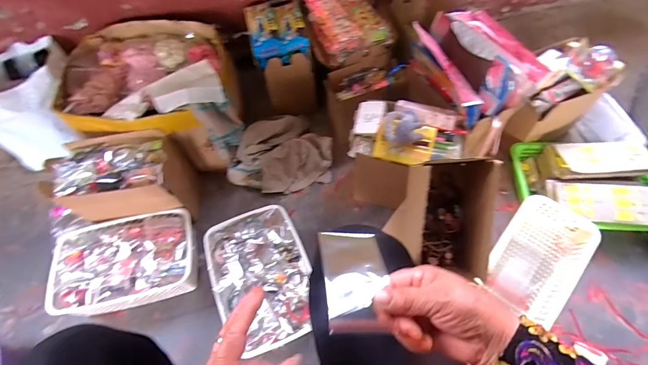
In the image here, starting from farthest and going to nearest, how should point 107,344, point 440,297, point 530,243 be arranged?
point 530,243 > point 107,344 > point 440,297

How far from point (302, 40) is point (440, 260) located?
0.647 m

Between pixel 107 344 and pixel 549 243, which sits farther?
pixel 549 243

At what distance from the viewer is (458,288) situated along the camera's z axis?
295 mm

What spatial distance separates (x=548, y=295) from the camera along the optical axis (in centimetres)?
60.6

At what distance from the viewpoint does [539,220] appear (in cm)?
65.2

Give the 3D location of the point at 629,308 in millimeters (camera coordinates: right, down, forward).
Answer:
(692, 286, 764)

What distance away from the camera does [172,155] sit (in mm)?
801

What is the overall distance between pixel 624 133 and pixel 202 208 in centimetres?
114.4

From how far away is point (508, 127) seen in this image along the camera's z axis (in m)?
0.902

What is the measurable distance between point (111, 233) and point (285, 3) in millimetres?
783

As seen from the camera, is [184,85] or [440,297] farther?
[184,85]

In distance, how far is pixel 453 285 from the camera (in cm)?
29.8

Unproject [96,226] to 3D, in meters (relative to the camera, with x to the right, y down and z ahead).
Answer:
(-0.543, 0.106, 0.827)

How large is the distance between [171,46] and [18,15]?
0.384 meters

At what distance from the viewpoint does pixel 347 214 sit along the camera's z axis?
2.941ft

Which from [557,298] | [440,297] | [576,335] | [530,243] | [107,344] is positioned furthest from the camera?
[576,335]

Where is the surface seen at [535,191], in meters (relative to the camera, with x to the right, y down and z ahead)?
(0.562, 0.023, 0.906)

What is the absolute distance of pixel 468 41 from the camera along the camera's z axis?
73.5 cm

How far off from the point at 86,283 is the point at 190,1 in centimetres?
76.3

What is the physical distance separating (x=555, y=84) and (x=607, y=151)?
0.219 m

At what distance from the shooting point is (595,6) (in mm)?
1362

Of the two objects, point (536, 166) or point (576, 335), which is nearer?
point (576, 335)
